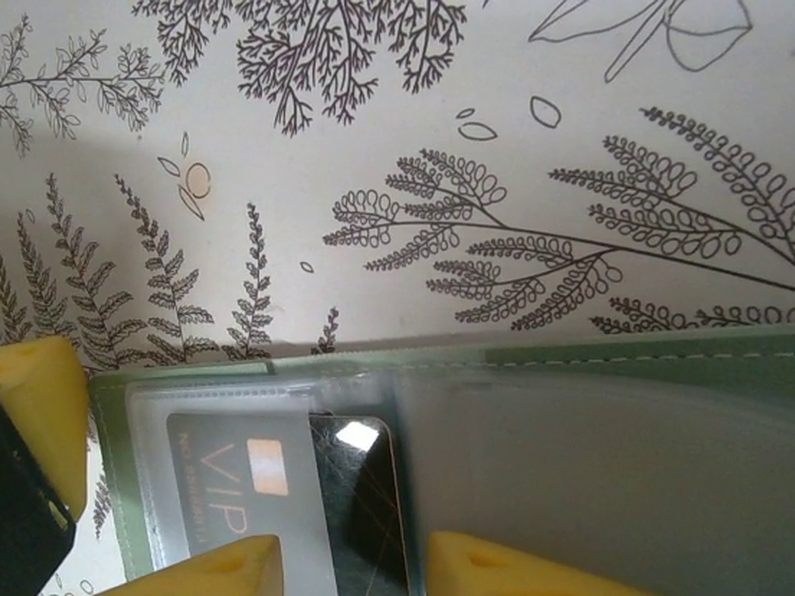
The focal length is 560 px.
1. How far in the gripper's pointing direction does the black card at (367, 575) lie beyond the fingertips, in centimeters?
1.0
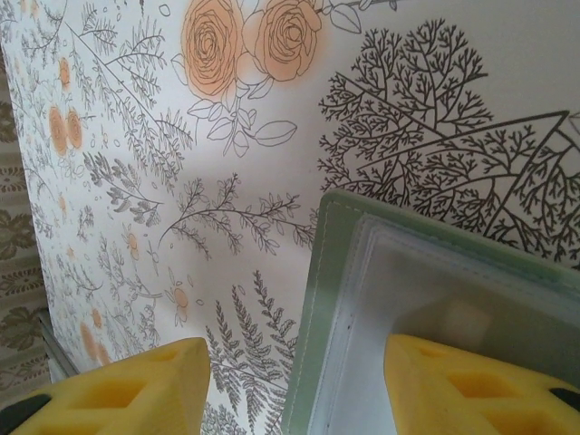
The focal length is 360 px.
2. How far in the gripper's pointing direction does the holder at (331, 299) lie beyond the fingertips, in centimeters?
1.7
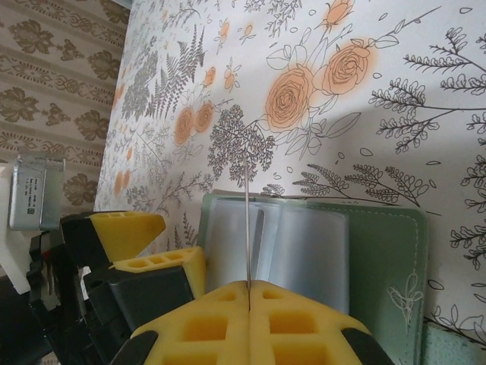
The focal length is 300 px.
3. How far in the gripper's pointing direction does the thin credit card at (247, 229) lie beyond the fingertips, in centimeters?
6.4
